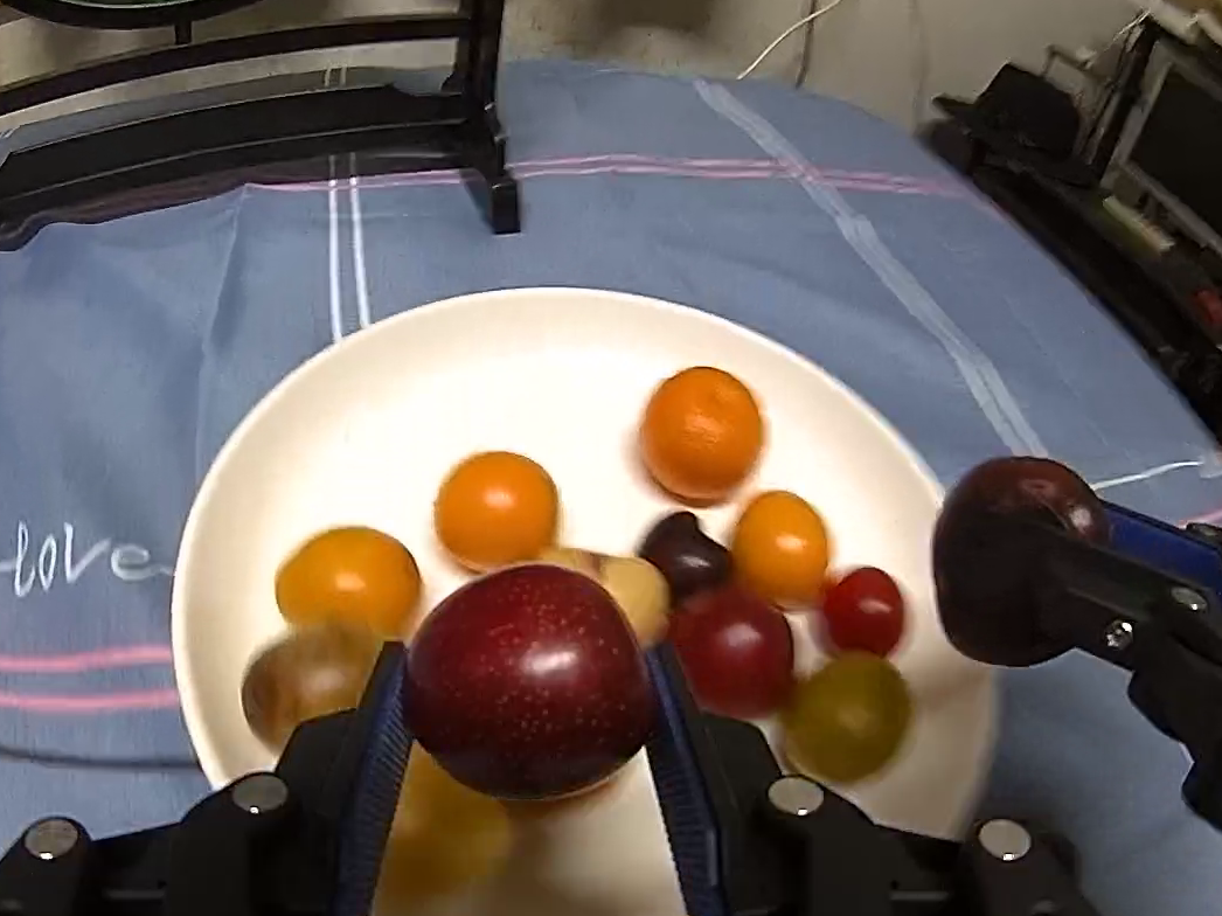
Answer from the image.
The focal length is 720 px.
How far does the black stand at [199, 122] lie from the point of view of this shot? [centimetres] 35 cm.
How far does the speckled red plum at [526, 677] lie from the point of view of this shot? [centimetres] 9 cm.
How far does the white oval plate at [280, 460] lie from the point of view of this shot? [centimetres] 23 cm.
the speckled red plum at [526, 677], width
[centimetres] 4 cm.
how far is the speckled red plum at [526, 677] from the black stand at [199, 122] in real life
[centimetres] 39 cm.
